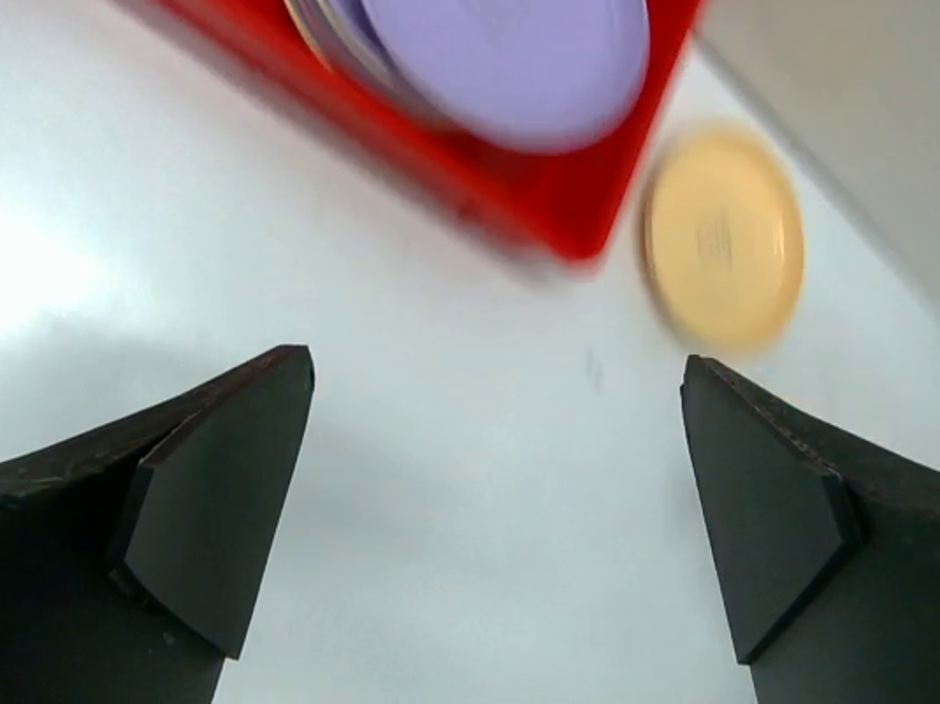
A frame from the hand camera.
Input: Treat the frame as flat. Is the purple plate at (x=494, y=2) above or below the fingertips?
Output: above
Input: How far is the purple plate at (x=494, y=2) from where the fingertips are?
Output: roughly 35.4 cm
